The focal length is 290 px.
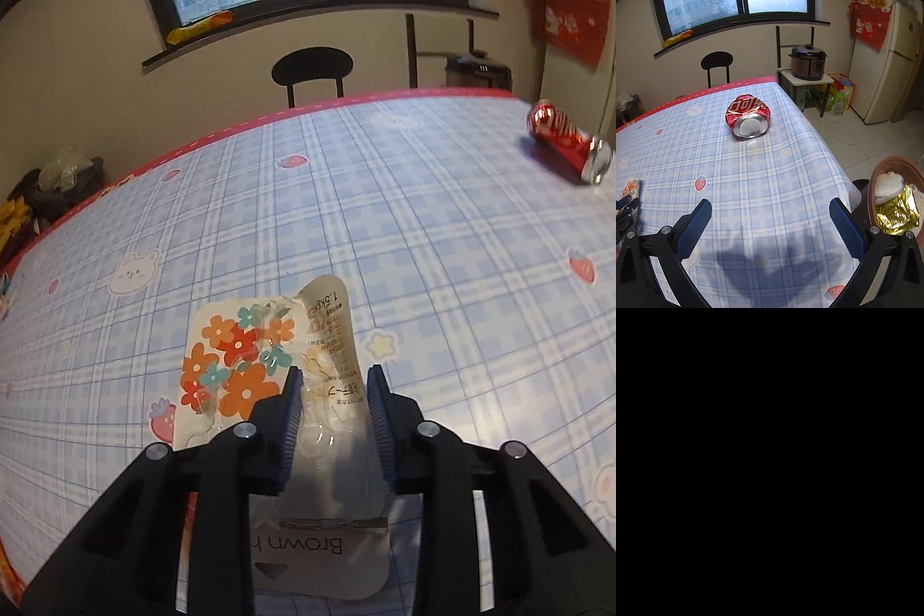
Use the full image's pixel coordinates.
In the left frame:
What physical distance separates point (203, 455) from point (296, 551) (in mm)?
77

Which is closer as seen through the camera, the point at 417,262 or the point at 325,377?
the point at 325,377

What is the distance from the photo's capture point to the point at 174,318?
0.636 ft

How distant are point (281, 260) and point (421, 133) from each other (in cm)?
21.6

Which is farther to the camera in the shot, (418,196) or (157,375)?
(418,196)

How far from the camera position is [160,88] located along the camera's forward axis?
76.5cm

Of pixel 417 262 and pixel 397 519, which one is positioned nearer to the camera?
pixel 397 519

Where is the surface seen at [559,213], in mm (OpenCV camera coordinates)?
(205, -79, 165)

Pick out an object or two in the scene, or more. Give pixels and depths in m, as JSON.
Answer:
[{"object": "flat plastic package", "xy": [259, 361], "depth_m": 0.152}, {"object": "checked tablecloth", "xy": [429, 247], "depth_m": 0.175}]

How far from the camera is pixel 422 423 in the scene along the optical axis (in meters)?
0.073

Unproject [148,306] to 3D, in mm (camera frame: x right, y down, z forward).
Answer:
(-127, -1, 207)

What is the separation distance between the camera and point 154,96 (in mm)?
780

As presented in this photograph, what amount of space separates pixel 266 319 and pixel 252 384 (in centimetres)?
4.0

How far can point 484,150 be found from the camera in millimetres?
224

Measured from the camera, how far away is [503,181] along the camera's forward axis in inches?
7.68

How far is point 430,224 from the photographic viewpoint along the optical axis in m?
0.186

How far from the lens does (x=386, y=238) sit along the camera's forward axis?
0.616ft

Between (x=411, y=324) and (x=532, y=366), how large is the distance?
0.242 ft
